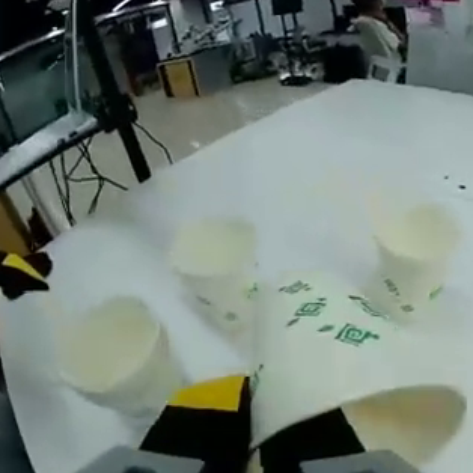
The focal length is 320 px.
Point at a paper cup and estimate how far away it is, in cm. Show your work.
Location: (211, 255)
Edge pixels: (178, 275), (253, 275)
Apparent size = 253 - 178 = 75 px
Actual size ≈ 5.9 cm
Depth = focal length · actual size / apparent size = 320 · 5.9 / 75 = 25.2 cm
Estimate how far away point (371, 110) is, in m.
0.71
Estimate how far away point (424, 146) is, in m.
0.51
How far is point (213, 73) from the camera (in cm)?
434.9
